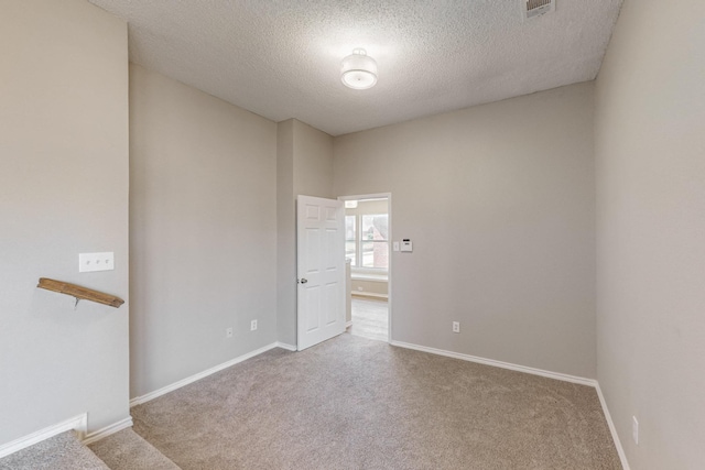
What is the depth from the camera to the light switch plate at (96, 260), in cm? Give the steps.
Edge pixels: (78, 263), (114, 261)
True size across the line of sight ≈ 23.3 cm
Size in pixels = √((114 - 78)² + (263 - 261)²) = 36 px
Focal length ≈ 310 px
Distance = focal length · true size / size in pixels = 310 · 23.3 / 36 = 200.6 cm
